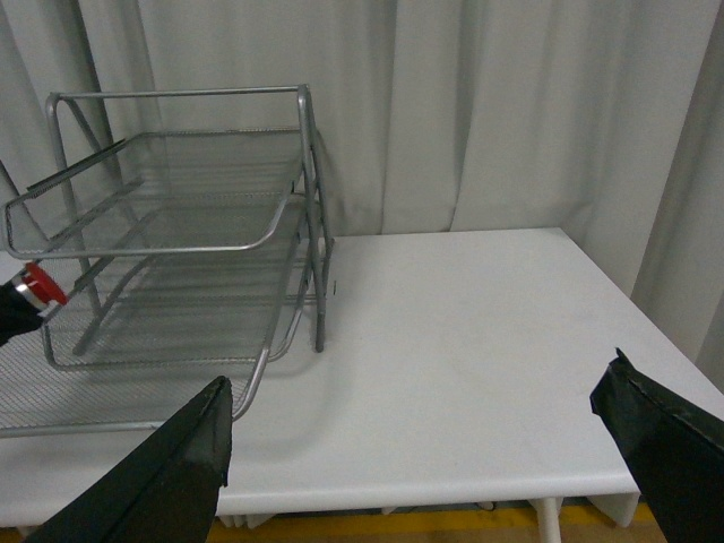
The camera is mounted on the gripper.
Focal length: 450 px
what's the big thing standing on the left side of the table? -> It's a silver metal rack with tilted mesh shelves.
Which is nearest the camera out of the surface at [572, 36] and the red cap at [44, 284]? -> the red cap at [44, 284]
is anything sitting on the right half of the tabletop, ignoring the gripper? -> no, it's clear
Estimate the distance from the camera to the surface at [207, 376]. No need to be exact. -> 18 in
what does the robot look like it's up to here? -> possibly handling items at a rack
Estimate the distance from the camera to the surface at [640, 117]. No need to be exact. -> 24 in
